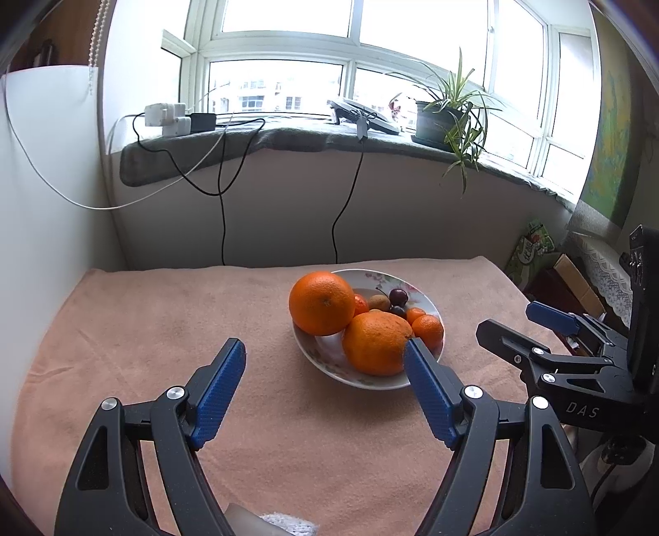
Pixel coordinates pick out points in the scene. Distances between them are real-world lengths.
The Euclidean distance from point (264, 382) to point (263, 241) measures 13.1 inches.
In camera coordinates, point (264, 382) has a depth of 9.2 inches.
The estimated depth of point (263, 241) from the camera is 20.1 inches.
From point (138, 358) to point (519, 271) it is 40.9 inches.
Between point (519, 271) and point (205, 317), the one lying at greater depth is point (519, 271).
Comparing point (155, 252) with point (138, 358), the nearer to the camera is point (138, 358).
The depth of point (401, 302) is 12.2 inches.
